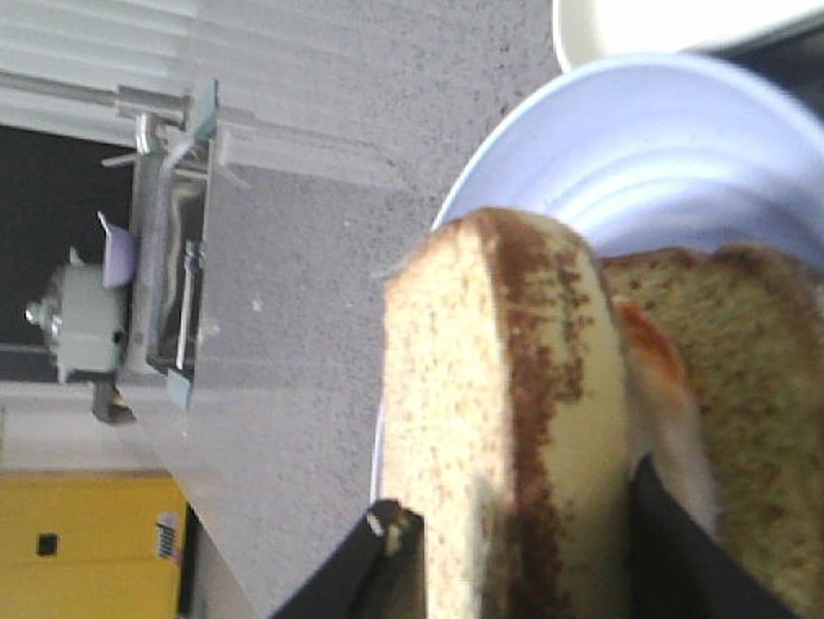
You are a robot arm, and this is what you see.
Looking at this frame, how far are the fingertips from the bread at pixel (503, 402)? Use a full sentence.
The straight-line distance between the gripper tips and the bread at pixel (503, 402) is 2.6 cm.
